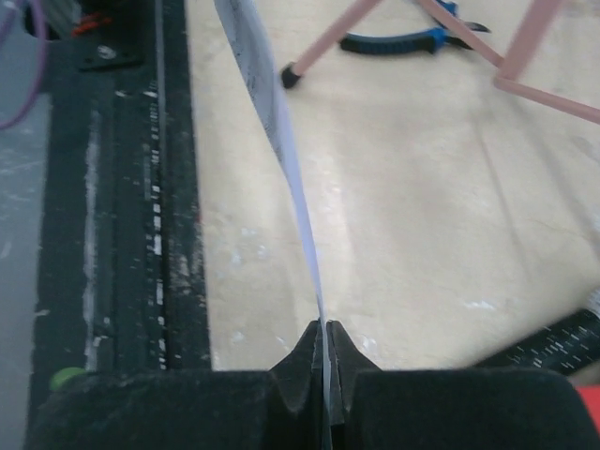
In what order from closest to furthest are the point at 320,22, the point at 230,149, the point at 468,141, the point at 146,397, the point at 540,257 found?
the point at 146,397
the point at 540,257
the point at 468,141
the point at 230,149
the point at 320,22

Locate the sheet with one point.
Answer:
[277,122]

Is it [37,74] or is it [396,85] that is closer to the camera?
[396,85]

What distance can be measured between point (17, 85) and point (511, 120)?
0.52m

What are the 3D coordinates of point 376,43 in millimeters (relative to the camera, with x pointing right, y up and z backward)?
(79, 187, -414)

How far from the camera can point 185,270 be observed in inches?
14.90

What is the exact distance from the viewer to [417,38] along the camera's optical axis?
1.335 feet

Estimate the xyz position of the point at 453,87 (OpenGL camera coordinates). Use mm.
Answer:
(156, 140, -404)

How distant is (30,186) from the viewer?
0.41 meters

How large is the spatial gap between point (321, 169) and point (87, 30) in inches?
12.34

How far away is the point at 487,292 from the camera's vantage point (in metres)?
0.34

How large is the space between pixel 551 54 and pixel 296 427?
1.600 feet

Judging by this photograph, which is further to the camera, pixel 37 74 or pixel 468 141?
pixel 37 74

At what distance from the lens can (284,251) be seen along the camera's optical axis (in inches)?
14.60

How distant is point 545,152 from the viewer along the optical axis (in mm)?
370

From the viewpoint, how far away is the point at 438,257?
0.35m

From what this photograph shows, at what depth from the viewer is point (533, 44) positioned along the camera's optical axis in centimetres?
30.8

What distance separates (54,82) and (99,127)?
81 millimetres
